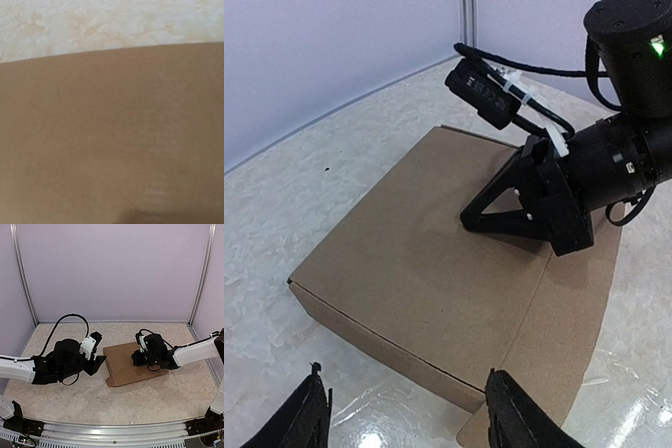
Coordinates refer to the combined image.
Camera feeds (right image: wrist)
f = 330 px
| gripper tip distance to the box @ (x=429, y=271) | 16.0 centimeters |
